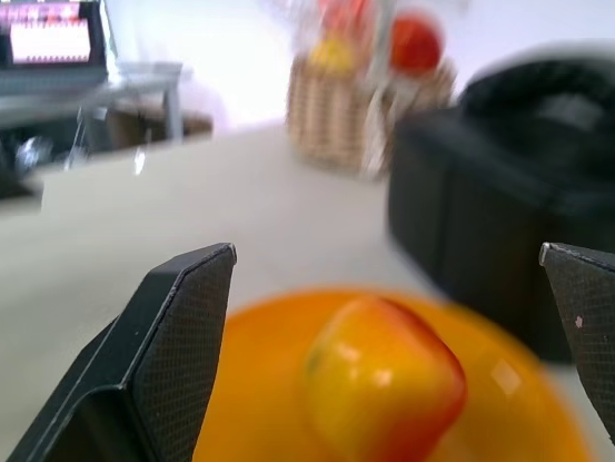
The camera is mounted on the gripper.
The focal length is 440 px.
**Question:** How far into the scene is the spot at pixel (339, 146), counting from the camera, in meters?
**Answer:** The distance between the lens and the spot at pixel (339, 146) is 0.494 meters.

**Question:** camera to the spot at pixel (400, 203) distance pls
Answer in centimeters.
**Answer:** The distance from the camera to the spot at pixel (400, 203) is 36.2 centimeters.

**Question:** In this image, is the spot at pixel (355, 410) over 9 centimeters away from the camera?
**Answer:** yes

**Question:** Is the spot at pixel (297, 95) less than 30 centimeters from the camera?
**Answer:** no

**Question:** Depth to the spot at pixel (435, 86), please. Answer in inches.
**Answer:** The spot at pixel (435, 86) appears at a camera distance of 19.9 inches.

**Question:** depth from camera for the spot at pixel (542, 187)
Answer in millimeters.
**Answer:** The spot at pixel (542, 187) appears at a camera distance of 220 millimeters.

